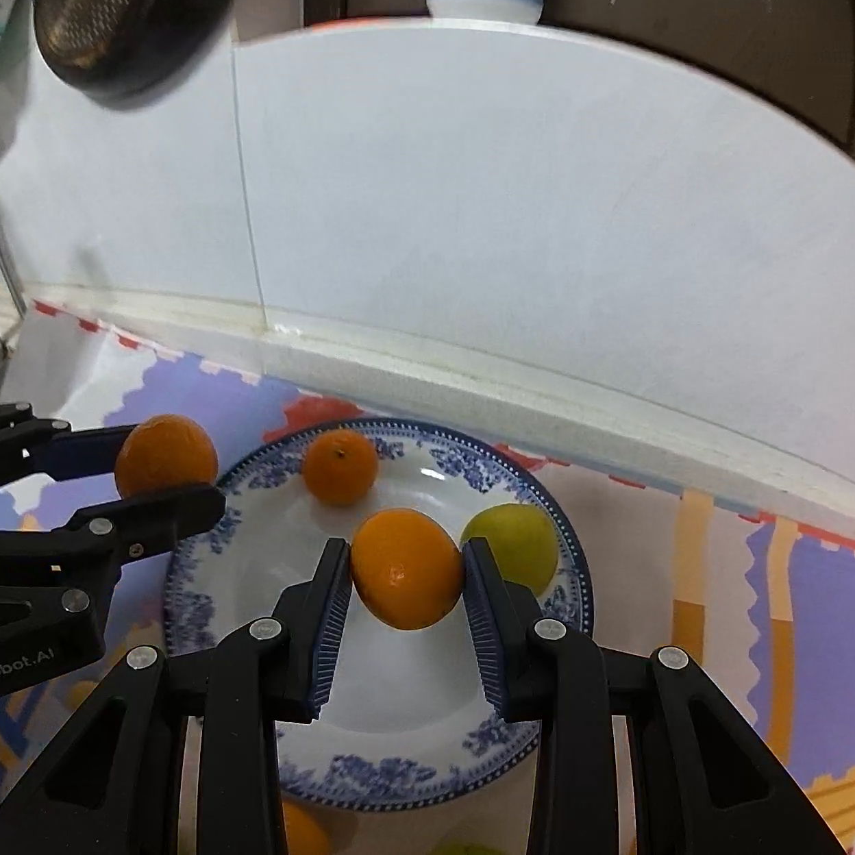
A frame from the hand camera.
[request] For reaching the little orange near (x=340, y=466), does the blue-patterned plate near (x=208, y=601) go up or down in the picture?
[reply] up
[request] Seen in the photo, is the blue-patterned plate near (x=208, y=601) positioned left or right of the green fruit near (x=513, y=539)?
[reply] left
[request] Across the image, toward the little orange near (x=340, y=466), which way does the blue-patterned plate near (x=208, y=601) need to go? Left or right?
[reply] right
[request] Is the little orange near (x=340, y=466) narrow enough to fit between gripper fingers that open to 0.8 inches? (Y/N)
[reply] N
